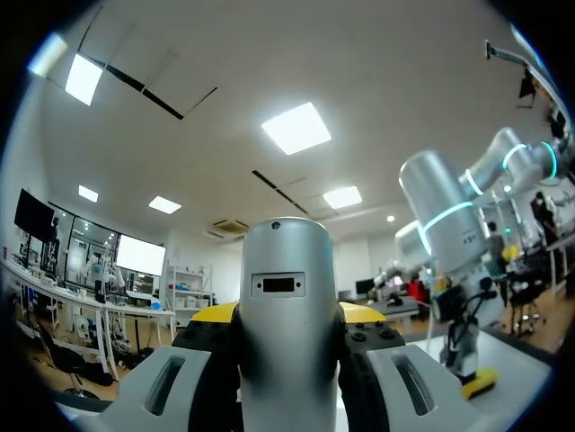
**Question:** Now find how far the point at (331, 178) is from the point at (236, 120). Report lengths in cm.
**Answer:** 171.8 centimetres

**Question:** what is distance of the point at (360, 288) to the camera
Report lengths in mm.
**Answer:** Around 4623 millimetres.

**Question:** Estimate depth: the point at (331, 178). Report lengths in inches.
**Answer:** 114.4 inches or so.

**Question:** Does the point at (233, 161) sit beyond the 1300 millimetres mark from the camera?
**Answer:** Yes.

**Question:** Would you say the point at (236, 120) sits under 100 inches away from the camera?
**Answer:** Yes.

